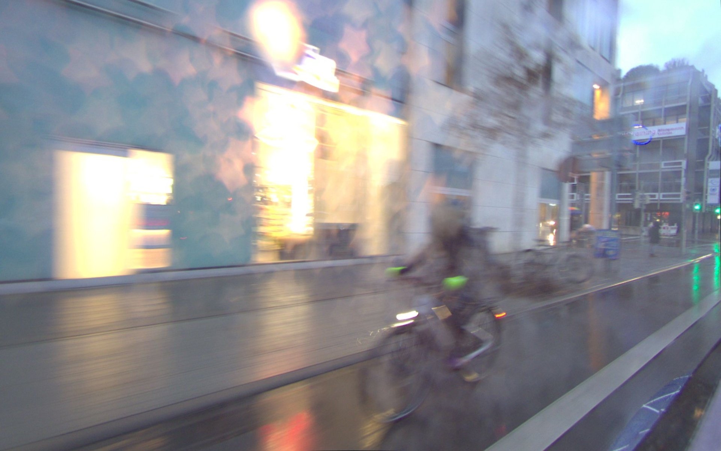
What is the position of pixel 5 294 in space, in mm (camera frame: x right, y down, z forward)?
(-5247, 1062, 5589)

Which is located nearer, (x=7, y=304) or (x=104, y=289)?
(x=7, y=304)

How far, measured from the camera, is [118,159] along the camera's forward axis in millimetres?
6569

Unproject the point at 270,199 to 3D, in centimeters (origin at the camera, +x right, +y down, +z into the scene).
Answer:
(-193, -49, 849)

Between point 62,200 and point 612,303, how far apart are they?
13.9 m

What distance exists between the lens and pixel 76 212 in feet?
20.5

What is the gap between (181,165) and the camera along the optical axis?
286 inches

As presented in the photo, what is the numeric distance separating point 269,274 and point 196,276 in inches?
58.4

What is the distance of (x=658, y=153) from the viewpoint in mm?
50169

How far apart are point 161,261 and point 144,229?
0.65 m

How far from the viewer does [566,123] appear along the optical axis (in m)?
8.39

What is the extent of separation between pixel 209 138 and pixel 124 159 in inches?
62.5

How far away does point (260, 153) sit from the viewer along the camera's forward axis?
27.1ft

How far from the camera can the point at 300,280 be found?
7631 mm

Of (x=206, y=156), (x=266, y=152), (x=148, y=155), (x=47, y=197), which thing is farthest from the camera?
(x=266, y=152)

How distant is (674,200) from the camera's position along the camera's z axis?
48.0 meters

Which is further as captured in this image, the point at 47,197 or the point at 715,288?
the point at 715,288

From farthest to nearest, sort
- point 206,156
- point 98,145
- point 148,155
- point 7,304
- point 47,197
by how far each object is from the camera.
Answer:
point 206,156, point 148,155, point 98,145, point 47,197, point 7,304

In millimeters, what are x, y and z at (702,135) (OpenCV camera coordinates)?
(43980, -10516, 47274)

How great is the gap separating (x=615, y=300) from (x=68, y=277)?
13719mm

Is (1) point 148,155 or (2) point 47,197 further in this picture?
(1) point 148,155

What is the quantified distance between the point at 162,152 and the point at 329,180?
3893 mm

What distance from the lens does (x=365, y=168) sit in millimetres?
10212
